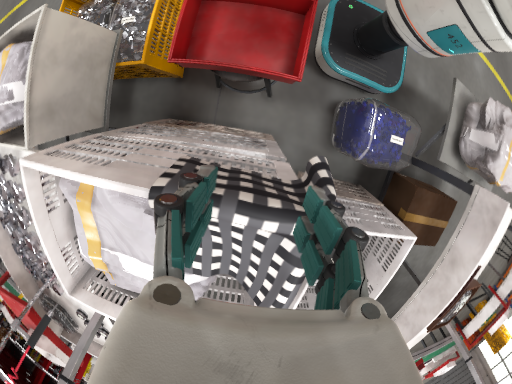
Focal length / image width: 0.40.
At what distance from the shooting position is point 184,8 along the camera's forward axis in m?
0.355

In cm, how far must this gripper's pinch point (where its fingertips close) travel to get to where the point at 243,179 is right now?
15.1

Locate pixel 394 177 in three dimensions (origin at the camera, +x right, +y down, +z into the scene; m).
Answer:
(0.852, -0.089, 1.044)

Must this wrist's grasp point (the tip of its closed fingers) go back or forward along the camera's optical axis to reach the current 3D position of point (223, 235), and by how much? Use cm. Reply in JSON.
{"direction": "forward", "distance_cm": 16.1}

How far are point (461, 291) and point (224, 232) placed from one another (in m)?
1.140

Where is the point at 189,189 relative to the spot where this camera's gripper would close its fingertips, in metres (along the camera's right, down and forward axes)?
(-0.038, -0.017, -0.042)

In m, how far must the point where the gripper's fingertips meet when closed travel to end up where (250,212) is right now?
0.085

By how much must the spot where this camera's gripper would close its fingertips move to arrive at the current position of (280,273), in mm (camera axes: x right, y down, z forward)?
(36, 109, 143)

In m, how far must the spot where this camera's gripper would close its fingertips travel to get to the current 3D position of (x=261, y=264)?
0.195

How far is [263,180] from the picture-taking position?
1.063 feet

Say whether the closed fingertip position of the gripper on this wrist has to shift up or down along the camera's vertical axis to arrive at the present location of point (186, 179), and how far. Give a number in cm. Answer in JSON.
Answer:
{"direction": "up", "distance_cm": 2.3}

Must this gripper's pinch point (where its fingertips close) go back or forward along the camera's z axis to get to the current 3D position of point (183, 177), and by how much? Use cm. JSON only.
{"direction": "back", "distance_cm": 3.1}

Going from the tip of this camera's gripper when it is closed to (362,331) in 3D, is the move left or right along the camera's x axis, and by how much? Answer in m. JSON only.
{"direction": "right", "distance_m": 0.028}

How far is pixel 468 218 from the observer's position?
1.367ft

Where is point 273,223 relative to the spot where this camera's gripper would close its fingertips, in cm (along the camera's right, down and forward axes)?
(1.9, 2.1, 8.7)

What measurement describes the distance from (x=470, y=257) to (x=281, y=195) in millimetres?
716

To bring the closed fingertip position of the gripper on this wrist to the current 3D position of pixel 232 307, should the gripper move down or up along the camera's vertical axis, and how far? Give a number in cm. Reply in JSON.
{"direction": "down", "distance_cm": 1.7}

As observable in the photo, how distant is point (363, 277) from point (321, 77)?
110.4 cm

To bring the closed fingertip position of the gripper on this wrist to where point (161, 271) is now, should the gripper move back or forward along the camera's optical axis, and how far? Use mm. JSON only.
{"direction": "back", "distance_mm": 90}

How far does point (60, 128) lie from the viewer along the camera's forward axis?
1.132 ft
